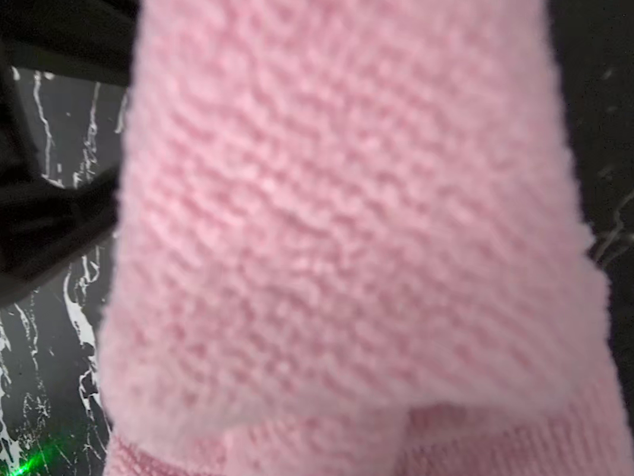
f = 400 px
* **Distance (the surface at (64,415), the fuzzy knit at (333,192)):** 9.5in.
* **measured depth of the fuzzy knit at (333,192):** 1.9in.
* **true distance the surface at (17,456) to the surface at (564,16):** 14.2in.
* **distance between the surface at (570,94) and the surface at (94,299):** 7.5in.
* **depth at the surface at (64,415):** 8.5in.
